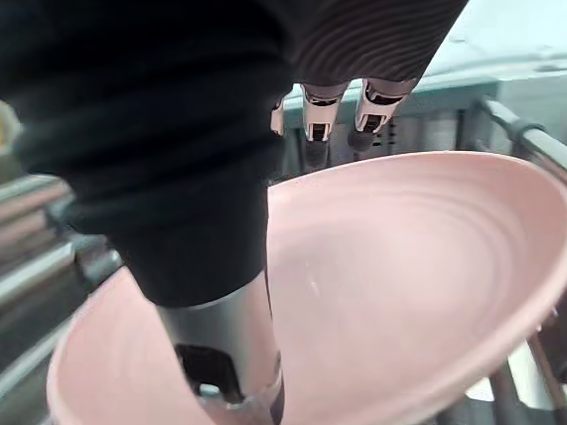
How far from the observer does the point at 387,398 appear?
0.06 m

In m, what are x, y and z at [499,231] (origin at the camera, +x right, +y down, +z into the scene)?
(0.089, 0.008, 0.130)

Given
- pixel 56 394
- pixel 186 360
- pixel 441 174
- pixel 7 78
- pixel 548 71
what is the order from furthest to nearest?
pixel 548 71 → pixel 441 174 → pixel 56 394 → pixel 186 360 → pixel 7 78

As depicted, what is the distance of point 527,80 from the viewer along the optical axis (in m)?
0.30

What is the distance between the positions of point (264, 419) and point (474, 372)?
4.7 centimetres

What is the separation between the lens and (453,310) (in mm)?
123

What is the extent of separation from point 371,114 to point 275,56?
0.09m

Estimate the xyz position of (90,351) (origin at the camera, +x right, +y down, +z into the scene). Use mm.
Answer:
(-83, 60, 122)

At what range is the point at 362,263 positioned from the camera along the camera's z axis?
0.548 feet

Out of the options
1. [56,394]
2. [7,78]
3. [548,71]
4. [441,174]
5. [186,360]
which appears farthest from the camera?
[548,71]

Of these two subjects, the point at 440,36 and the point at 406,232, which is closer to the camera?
the point at 440,36

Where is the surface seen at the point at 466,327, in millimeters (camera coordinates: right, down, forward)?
(67, 42, 113)

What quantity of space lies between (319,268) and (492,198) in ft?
0.29

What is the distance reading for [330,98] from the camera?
13.2 cm

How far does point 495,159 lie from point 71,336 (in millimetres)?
202

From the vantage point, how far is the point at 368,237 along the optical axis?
0.593 ft

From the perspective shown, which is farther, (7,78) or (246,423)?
(246,423)

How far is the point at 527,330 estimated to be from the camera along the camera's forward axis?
2.71 inches

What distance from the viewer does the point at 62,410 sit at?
3.47 inches

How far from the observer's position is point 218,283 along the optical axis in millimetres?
56

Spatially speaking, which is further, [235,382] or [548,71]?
[548,71]

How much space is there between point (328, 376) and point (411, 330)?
3.9cm

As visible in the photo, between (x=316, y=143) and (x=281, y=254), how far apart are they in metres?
0.07
